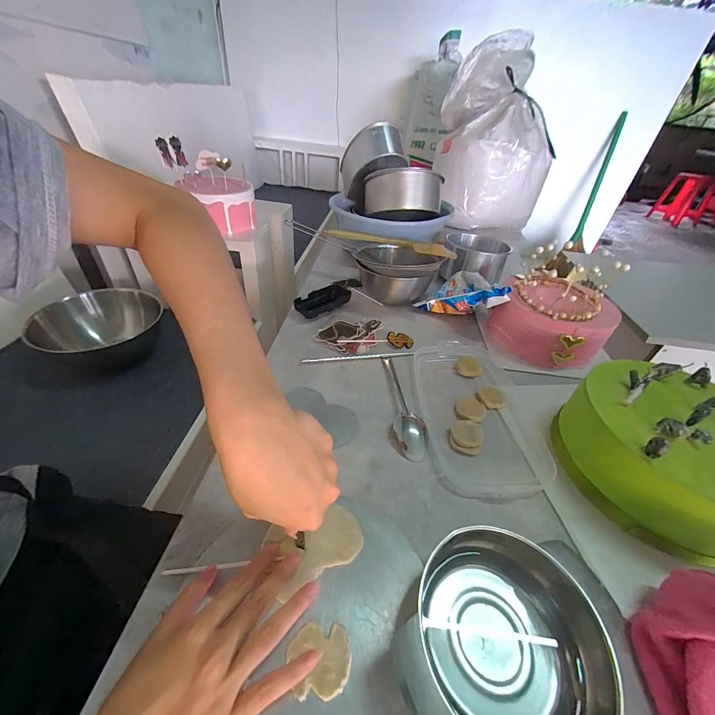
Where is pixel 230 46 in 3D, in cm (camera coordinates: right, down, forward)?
(-78.3, -192.4, 193.1)

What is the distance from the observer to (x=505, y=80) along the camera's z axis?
973mm

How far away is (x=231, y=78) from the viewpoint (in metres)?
1.955

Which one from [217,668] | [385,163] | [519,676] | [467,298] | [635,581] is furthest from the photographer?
[385,163]

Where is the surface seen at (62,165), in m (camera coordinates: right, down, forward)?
(-0.178, -0.115, 0.188)

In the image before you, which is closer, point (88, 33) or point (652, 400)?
point (652, 400)

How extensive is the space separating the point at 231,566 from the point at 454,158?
1.114 metres

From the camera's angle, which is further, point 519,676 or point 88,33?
point 88,33

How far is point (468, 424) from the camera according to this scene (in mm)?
386

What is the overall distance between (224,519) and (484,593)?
237 mm

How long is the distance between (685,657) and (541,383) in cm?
30.9

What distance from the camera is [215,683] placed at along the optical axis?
0.189m

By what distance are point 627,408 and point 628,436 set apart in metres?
0.044

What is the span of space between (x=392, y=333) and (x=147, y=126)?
4.925ft

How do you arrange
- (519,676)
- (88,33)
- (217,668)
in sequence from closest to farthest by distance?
(217,668) < (519,676) < (88,33)

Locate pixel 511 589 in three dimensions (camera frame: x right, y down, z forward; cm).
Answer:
(12.4, 18.7, 25.2)

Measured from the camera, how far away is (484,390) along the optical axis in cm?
43.8

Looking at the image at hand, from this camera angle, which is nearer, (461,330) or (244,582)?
(244,582)

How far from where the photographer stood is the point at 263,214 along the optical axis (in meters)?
0.871

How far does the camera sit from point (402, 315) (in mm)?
601

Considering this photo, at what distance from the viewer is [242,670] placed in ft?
0.646

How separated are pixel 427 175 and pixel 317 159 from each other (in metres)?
1.700

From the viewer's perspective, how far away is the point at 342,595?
0.257 m
